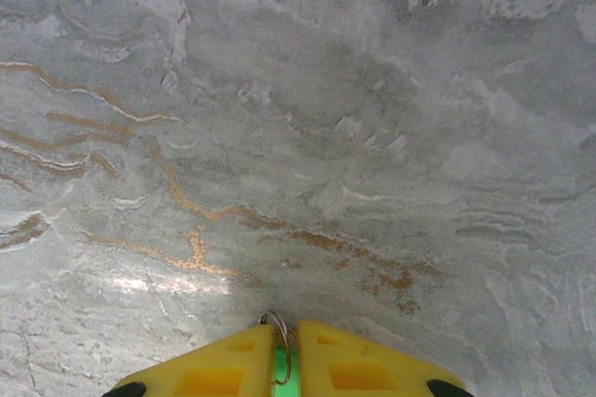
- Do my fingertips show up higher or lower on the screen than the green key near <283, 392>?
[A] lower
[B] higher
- [B] higher
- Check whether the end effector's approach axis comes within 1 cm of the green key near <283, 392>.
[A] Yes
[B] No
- [B] No
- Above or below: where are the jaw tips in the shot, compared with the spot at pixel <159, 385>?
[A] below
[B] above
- [B] above
